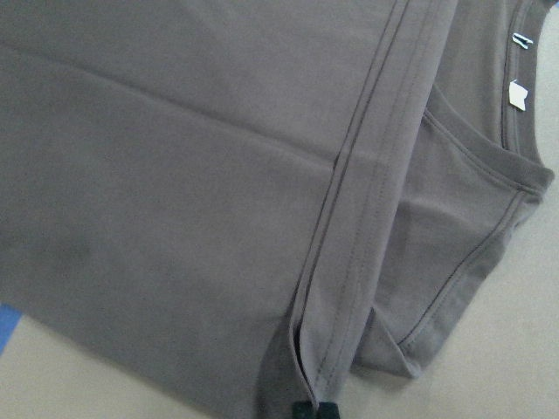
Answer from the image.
Query: Please tell me the depth of the point at column 138, row 186 as seen from the camera.
[A] 356 mm
[B] 584 mm
[C] 133 mm
[D] 217 mm
Result: D
Query: Give me the depth of the point at column 150, row 394.
[A] 402 mm
[B] 189 mm
[C] 88 mm
[D] 42 mm
Result: B
Query: The point at column 309, row 283 and the point at column 150, row 394: distance?
[A] 162 mm
[B] 91 mm
Result: B
Query: Please tell me the depth of the point at column 396, row 368 as seen from the camera.
[A] 190 mm
[B] 337 mm
Result: A
Query: Given 300 mm, is the point at column 284, row 344 nearer the camera than that?
[A] No
[B] Yes
Result: B
Query: How far from the camera would you say the point at column 360, row 339 is?
[A] 965 mm
[B] 562 mm
[C] 327 mm
[D] 191 mm
Result: D
Query: Less than 300 mm from the camera: is that where the point at column 309, row 283 is?
[A] Yes
[B] No
Result: A
